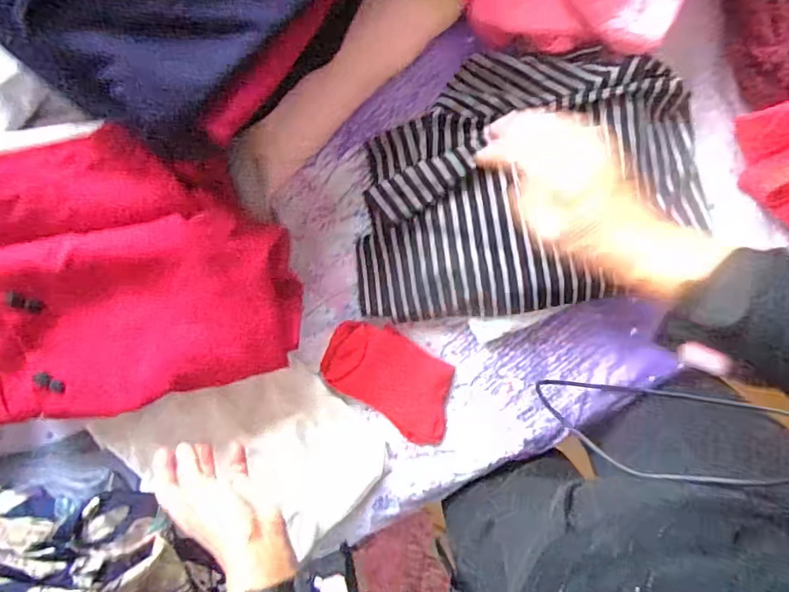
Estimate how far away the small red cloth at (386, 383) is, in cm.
58.5
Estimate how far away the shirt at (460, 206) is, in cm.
52.9
